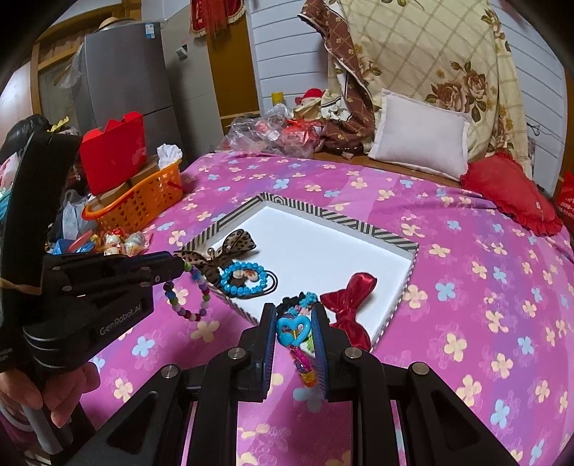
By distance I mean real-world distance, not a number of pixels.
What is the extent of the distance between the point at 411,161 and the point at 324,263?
0.648 metres

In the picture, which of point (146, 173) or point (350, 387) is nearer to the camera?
point (350, 387)

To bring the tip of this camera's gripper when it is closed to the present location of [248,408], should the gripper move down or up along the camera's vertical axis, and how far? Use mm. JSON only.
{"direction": "down", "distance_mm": 129}

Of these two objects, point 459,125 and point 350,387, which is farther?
point 459,125

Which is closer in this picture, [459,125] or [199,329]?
[199,329]

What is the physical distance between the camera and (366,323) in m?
0.256

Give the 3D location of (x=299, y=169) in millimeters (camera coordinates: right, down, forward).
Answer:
(33, -263, 644)

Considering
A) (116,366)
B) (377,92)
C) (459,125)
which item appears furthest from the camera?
(377,92)

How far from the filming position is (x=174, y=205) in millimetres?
571

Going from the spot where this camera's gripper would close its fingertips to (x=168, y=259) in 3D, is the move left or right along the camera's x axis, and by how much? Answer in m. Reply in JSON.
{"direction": "left", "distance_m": 0.100}

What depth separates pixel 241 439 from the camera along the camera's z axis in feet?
0.547

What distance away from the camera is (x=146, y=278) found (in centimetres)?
12.6

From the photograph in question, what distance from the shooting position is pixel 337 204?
44.2 cm

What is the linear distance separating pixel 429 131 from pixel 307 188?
0.603m

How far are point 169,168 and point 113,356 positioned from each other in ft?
1.549

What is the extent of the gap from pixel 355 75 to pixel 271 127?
443 millimetres

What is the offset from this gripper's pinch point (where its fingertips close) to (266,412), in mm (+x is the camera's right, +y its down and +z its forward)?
(-25, 130, 61)

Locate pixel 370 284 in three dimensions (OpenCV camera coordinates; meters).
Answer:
(0.095, 0.034, 0.244)

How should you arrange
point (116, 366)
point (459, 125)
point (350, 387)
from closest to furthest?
point (350, 387), point (116, 366), point (459, 125)

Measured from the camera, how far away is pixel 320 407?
0.622 feet

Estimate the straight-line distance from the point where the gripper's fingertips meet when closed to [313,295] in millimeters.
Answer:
143

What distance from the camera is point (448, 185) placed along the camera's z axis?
59.9 cm

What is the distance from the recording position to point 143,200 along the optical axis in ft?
1.581

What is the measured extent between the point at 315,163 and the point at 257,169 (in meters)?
0.192

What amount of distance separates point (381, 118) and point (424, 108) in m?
0.206

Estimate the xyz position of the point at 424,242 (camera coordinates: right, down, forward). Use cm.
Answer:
(24.9, -2.3, 35.3)

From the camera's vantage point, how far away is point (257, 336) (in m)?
0.090
